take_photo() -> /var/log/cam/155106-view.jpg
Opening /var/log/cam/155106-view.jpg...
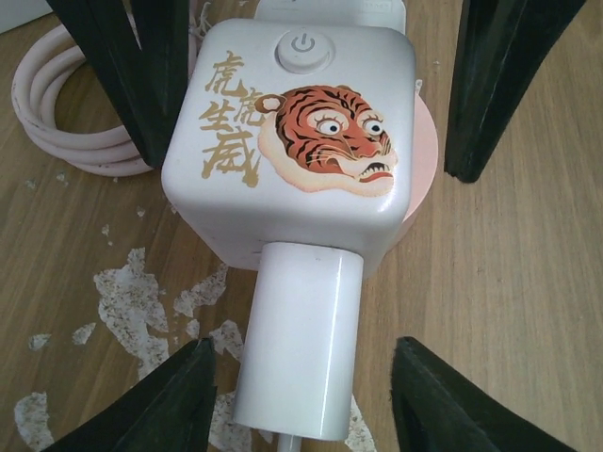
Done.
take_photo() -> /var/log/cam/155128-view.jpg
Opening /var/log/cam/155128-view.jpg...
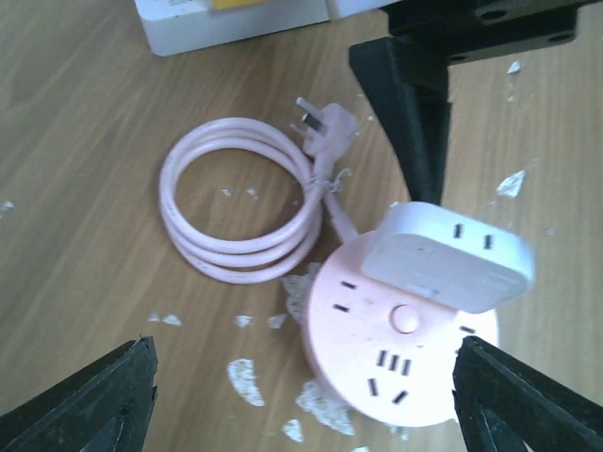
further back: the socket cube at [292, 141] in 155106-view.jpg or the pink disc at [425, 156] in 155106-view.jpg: pink disc
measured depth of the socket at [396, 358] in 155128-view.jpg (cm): 18.1
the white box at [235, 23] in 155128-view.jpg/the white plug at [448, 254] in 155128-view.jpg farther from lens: white box
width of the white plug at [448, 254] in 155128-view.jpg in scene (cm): 6.4
